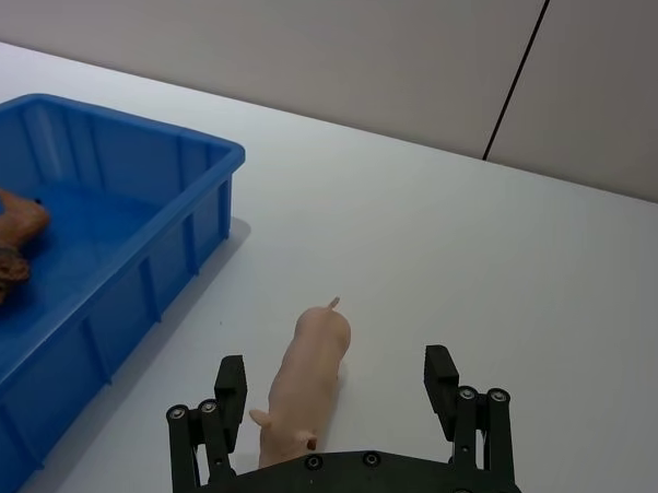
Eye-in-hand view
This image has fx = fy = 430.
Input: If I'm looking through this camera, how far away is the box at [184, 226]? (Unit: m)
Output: 0.262
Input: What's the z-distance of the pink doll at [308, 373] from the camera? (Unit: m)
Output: 0.194
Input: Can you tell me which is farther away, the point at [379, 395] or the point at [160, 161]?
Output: point at [160, 161]
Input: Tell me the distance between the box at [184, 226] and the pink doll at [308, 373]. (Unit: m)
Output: 0.125
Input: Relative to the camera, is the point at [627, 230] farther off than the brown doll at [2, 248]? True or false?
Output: true
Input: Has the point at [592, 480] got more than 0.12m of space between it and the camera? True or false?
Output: true
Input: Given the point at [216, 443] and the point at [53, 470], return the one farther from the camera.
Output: point at [53, 470]
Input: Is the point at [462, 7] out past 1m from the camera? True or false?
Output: false
